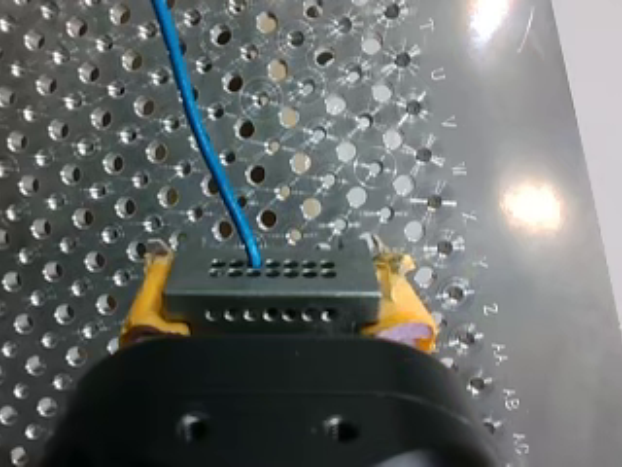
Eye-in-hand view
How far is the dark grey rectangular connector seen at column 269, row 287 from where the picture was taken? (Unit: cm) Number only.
11.2
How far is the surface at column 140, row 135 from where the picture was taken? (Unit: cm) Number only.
25.1
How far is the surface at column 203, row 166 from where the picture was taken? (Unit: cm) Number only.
25.2
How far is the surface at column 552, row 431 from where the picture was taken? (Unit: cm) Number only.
25.4
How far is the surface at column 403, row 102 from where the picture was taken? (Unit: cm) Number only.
24.7
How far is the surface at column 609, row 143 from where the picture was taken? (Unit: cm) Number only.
24.8
